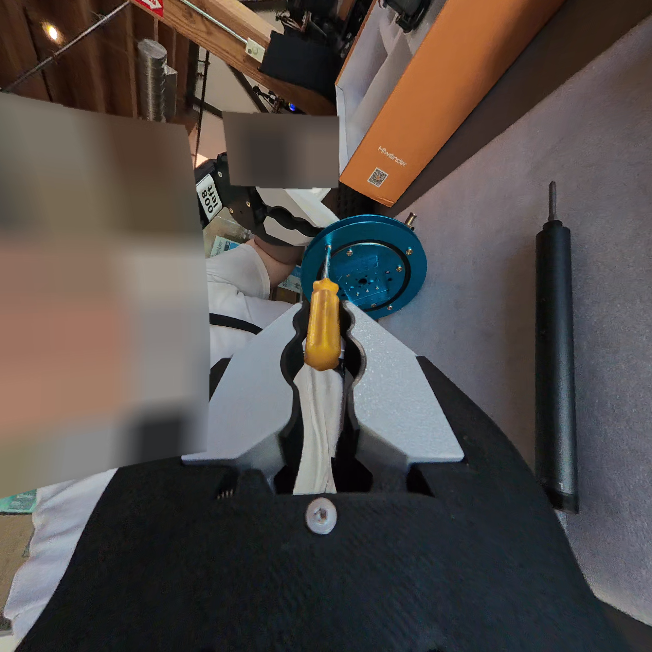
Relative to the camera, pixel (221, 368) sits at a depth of 9.0 cm.
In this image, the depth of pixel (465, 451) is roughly 6.5 cm.
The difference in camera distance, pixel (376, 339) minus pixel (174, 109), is -478.3 cm.
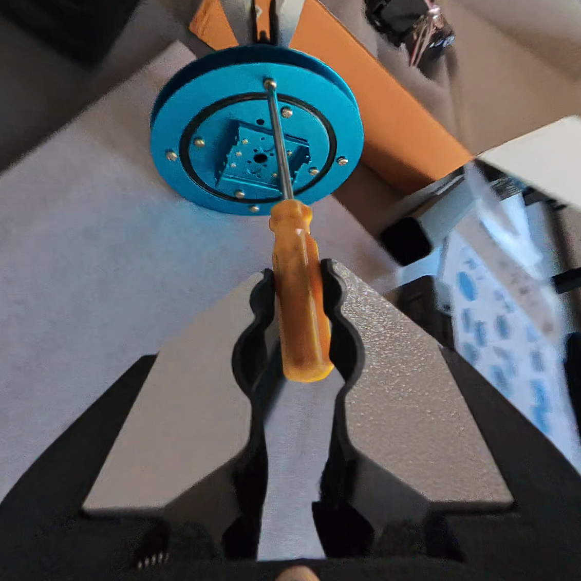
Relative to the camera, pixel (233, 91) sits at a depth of 20.2 cm.
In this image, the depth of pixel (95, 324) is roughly 21.4 cm.
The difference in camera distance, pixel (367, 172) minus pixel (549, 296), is -22.5 cm.
